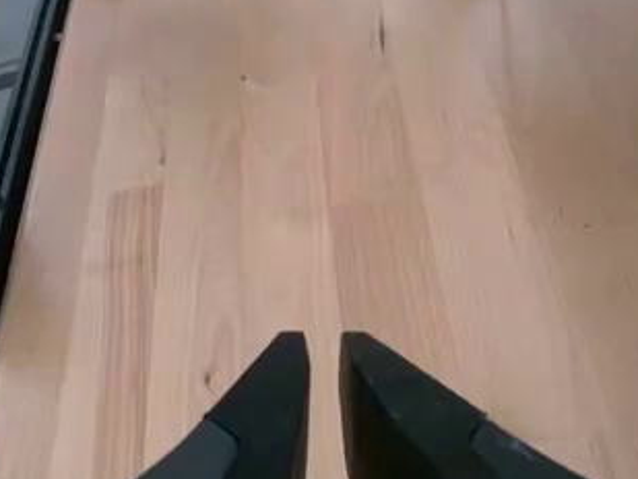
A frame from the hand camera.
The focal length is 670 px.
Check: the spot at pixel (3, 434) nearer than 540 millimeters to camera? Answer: yes
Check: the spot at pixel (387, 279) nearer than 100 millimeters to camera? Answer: no
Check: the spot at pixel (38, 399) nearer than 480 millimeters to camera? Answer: yes
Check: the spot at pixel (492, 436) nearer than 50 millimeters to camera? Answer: no
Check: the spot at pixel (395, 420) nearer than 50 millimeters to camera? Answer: no
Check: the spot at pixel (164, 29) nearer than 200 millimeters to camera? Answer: no
